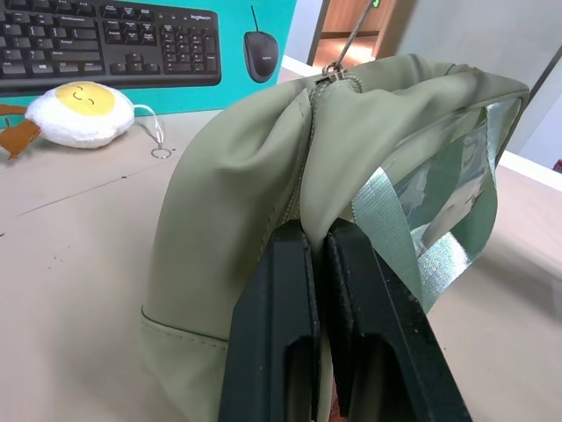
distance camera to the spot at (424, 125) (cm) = 12.8
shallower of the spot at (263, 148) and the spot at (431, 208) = spot at (263, 148)
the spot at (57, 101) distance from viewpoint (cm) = 29.5
